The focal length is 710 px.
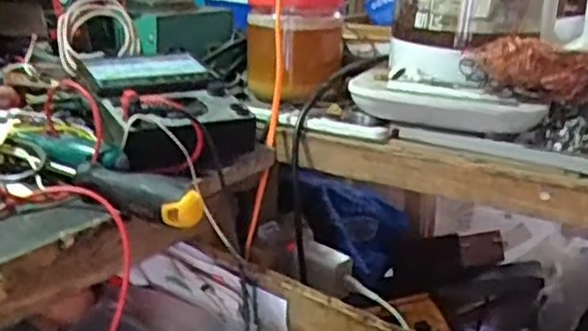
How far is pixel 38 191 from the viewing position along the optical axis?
0.481 m

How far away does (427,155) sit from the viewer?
22.55 inches

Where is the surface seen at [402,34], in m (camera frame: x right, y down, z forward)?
(0.102, -0.123, 0.668)

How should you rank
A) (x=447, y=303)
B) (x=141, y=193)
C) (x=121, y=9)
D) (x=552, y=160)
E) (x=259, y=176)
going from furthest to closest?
(x=447, y=303)
(x=121, y=9)
(x=259, y=176)
(x=552, y=160)
(x=141, y=193)

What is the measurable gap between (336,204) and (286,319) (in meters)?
0.431

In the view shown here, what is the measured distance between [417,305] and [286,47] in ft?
1.330

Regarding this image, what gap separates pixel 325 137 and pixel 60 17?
0.312m

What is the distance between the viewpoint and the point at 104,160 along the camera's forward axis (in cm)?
50.5

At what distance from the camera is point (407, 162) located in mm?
575

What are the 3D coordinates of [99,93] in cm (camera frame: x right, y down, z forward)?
(-15.5, -5.7, 56.3)

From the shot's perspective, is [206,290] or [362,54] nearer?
[206,290]

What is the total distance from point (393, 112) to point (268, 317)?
7.63 inches

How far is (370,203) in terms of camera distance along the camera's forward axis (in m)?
0.973

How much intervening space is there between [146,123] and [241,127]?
0.080 meters

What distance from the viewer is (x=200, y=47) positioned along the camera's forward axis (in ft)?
2.509

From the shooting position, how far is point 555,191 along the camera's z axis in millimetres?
519

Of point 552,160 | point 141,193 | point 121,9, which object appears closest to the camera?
point 141,193

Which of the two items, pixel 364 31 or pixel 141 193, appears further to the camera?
pixel 364 31

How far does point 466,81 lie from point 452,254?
1.480 feet

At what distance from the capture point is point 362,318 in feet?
1.674

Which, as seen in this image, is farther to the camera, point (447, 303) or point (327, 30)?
point (447, 303)

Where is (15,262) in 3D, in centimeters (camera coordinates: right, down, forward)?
(-15.9, 5.5, 40.3)

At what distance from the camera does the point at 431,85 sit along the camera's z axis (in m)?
0.599
